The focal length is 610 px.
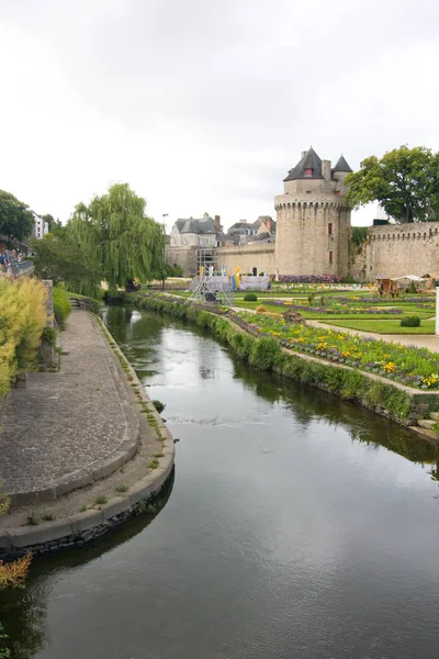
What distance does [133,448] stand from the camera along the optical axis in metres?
9.02

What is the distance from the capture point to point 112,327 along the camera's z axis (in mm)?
30531

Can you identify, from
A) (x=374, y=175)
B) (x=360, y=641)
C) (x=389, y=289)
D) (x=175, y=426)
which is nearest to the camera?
(x=360, y=641)

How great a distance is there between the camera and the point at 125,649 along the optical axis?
17.7ft

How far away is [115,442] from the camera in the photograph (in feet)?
29.9

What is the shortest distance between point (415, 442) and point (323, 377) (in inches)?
165

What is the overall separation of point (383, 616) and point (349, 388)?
851cm

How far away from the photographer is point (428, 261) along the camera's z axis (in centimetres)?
5522

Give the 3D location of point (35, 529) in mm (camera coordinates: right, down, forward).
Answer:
(-1967, 2144, 6484)

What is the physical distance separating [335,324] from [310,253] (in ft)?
125

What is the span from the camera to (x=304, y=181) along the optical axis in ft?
198

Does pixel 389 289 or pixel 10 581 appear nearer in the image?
pixel 10 581

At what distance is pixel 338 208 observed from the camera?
200ft

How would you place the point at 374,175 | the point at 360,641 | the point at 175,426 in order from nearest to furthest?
the point at 360,641, the point at 175,426, the point at 374,175

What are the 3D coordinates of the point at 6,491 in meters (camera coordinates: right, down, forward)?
(-2.48, 1.88, 7.03)

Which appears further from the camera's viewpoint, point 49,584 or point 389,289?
point 389,289

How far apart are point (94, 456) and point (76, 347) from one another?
11562 millimetres

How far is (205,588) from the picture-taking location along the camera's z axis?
636cm

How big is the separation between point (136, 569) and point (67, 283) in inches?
1401

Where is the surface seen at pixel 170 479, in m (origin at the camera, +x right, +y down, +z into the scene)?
(-0.74, 2.27, 9.18)

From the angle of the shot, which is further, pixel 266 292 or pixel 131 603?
pixel 266 292

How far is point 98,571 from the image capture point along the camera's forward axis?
21.6 ft

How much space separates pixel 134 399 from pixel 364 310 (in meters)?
19.0
